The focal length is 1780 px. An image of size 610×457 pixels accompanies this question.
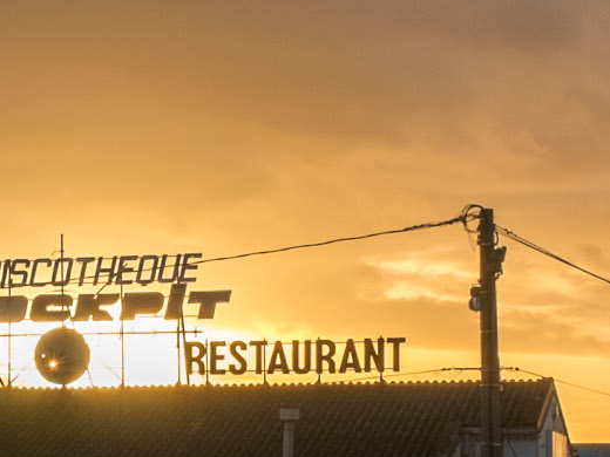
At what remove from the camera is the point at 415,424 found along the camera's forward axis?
1279 inches

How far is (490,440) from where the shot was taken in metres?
28.2

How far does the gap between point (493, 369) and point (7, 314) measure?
1576cm

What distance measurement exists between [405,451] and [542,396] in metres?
4.01

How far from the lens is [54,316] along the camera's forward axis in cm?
4007

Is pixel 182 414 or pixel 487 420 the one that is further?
pixel 182 414

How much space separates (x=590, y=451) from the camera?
4875 cm

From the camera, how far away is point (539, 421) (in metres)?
32.6

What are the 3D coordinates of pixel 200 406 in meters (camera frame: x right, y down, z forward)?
(-2.12, 3.59, 35.75)

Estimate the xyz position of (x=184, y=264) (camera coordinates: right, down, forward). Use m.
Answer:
(-2.68, 0.80, 39.53)

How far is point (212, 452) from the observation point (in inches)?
1266

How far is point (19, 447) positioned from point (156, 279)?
6.90 metres

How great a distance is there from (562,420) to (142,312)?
374 inches

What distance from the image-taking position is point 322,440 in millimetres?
32202

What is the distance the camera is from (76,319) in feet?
131

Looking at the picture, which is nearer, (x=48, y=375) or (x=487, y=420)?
(x=487, y=420)

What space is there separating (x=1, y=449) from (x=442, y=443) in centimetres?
862

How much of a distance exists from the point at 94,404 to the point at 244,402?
342cm

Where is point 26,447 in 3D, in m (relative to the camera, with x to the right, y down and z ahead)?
(-5.34, 4.20, 33.68)

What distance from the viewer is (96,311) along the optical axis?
3966 centimetres
